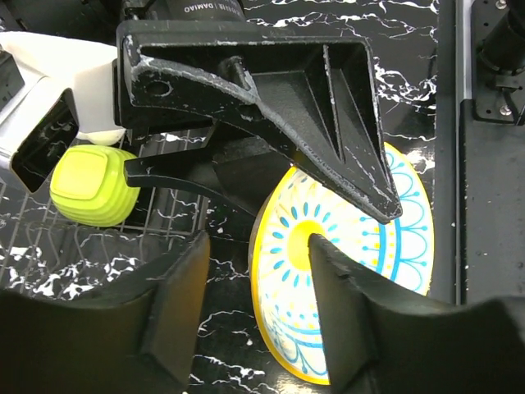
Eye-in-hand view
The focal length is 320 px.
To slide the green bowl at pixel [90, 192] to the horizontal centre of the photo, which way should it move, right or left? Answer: Right.
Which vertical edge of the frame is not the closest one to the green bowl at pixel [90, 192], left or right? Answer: Right.
